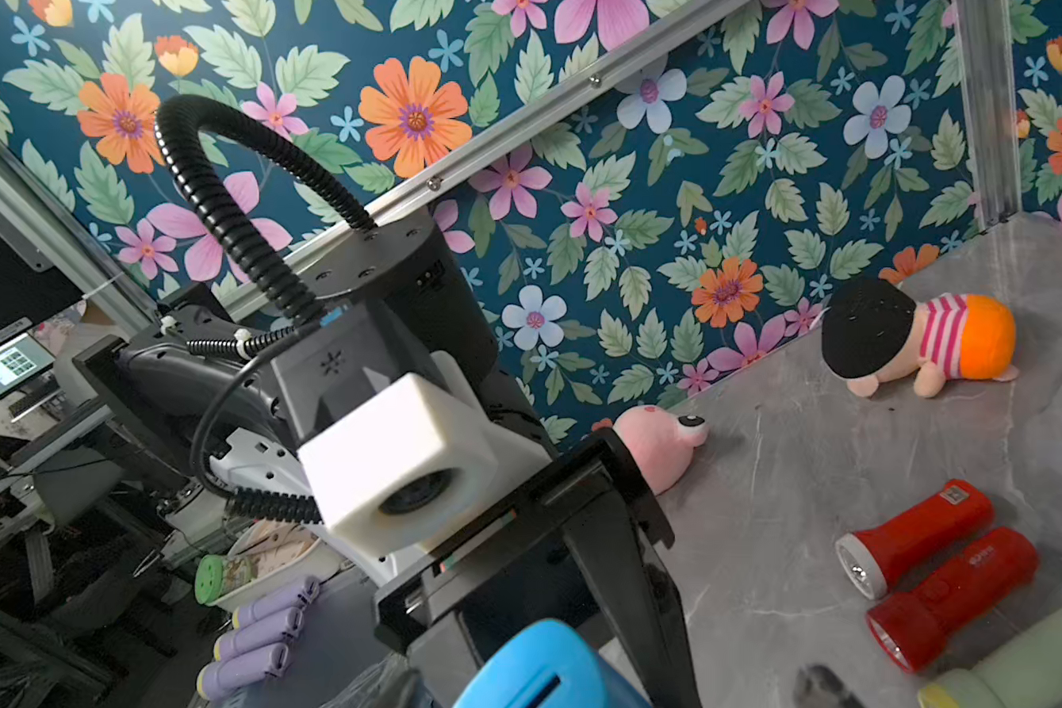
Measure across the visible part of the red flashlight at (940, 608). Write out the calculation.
Physical span ≈ 12.4 cm
Edge pixels: (883, 647), (1033, 547)
Span in pixels = √((1033 − 883)² + (647 − 547)²) = 180 px
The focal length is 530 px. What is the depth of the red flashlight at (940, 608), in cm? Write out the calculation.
Depth = focal length × physical span / span in pixels = 530 × 12.4 / 180 = 36.5 cm
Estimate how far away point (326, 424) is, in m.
0.12
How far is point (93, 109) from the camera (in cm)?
53.2
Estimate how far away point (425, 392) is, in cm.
12.1
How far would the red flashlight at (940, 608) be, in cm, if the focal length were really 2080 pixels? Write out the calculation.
Depth = focal length × physical span / span in pixels = 2080 × 12.4 / 180 = 143.3 cm
